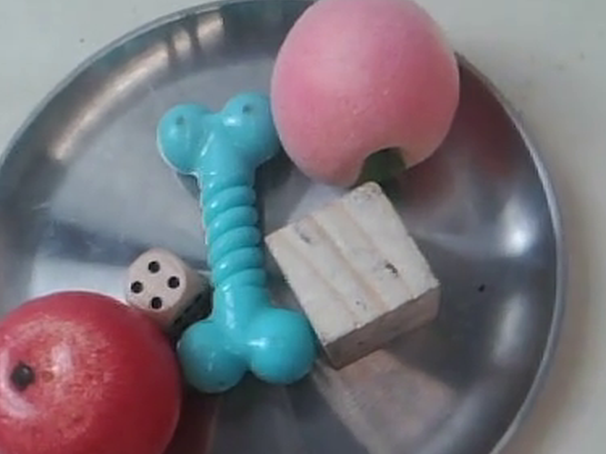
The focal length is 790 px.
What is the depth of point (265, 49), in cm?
38.2
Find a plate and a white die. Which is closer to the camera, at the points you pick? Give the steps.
Plate: pixel (79, 181), depth ≈ 38.6 cm
White die: pixel (162, 280), depth ≈ 33.1 cm
Depths: 33.1 < 38.6
Closer to the camera: white die
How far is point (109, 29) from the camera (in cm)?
40.7
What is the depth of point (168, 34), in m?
0.383
